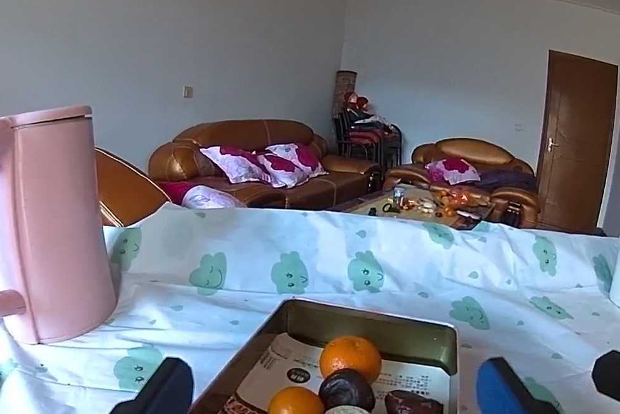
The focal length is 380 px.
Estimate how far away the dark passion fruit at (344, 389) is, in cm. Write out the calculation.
Real span ≈ 3.6 cm
Endpoints: (319, 388), (372, 391)
Span in pixels = sqrt((372 - 319)^2 + (391 - 388)^2) = 53 px
Distance = focal length * real span / span in pixels = 380 * 3.6 / 53 = 25.8 cm
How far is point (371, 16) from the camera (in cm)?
418.4
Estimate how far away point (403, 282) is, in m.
0.47
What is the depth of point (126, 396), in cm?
24.2
